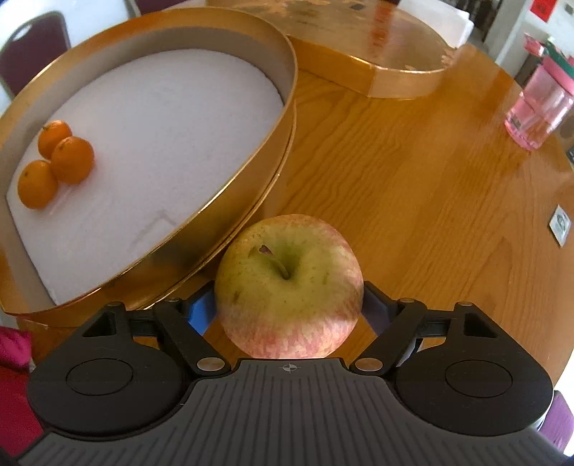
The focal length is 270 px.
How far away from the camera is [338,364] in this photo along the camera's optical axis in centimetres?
6.0

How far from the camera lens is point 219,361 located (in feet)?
0.20

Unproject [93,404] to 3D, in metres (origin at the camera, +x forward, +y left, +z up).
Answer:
(0.036, 0.043, -0.037)

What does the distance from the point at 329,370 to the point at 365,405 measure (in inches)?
0.54

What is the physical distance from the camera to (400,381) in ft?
0.17

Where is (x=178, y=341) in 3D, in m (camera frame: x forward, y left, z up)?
(0.067, 0.033, -0.031)

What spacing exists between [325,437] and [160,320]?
2.50 inches

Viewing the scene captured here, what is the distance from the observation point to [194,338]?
0.230 feet

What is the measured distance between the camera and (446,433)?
0.109ft

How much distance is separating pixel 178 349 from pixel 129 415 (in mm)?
28

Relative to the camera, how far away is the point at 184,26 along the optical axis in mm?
231

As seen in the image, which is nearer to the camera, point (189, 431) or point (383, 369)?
point (189, 431)

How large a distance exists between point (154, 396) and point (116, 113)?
299 mm

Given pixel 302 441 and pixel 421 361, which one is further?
pixel 421 361

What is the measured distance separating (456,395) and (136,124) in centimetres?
29.8

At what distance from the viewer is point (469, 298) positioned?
18.3 cm

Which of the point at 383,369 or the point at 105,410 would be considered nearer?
the point at 105,410

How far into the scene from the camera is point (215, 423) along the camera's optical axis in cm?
4.0

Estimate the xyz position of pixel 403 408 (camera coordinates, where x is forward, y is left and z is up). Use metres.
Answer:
(0.043, -0.023, -0.037)

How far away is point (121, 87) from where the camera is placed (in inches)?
9.63
